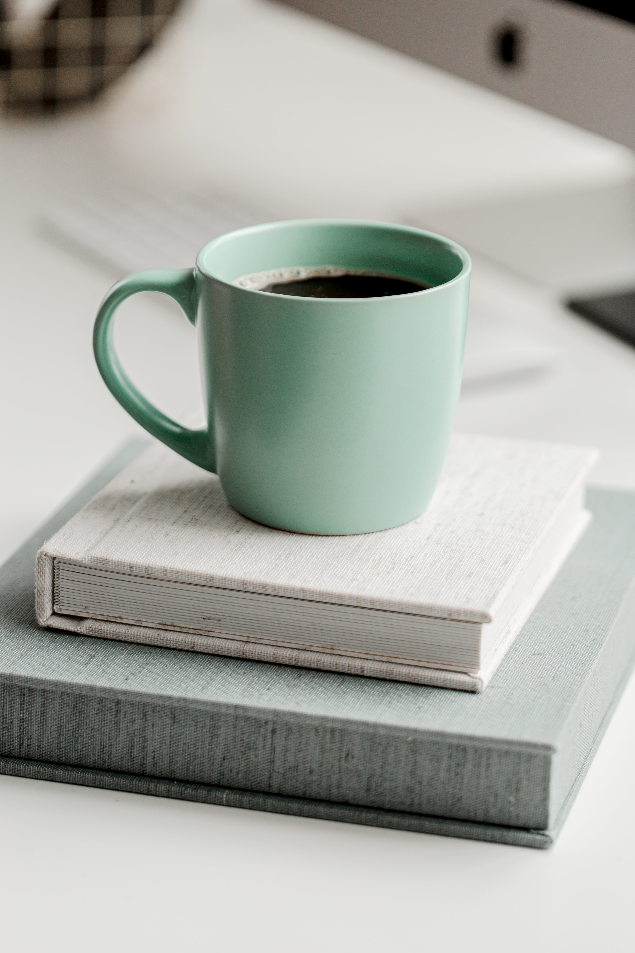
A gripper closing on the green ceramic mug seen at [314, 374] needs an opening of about 10 centimetres.
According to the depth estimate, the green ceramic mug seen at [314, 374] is 54 centimetres from the camera.
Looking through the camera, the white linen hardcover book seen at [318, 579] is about 54 centimetres away.
